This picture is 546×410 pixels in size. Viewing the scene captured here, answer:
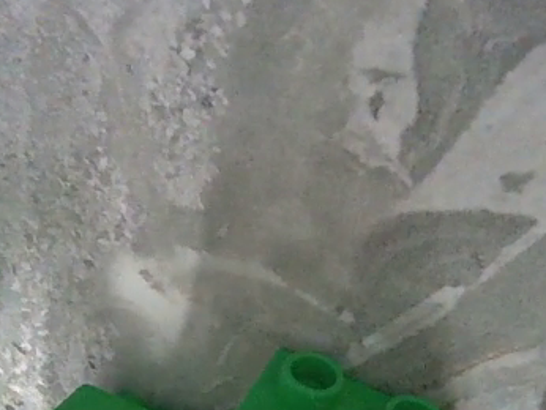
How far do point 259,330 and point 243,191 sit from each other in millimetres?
24

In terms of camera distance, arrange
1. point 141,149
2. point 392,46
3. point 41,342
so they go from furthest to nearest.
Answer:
point 41,342, point 141,149, point 392,46

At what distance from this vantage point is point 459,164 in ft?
0.256

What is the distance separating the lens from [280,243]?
0.093 m

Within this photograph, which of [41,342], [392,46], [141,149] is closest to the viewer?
[392,46]

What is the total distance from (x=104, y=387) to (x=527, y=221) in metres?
0.085

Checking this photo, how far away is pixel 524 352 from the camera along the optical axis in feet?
0.275

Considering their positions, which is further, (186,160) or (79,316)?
(79,316)

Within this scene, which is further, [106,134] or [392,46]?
[106,134]

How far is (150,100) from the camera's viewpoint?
0.303 ft

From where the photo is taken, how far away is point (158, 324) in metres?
0.108

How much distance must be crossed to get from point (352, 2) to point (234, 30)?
0.055ft

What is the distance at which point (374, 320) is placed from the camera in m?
0.091

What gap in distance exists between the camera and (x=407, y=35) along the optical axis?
7.5 cm

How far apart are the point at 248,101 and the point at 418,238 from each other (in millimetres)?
30

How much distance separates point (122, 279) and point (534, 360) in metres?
0.068

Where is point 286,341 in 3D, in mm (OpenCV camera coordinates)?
(2, 22, 99)

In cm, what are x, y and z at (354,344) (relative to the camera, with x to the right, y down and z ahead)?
(1.3, 2.2, 9.4)

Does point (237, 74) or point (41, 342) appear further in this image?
point (41, 342)

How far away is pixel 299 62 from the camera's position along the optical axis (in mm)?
82

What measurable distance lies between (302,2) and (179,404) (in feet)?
0.245

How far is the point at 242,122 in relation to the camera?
88mm

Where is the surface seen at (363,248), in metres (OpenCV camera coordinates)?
(0.013, 0.006, 0.088)
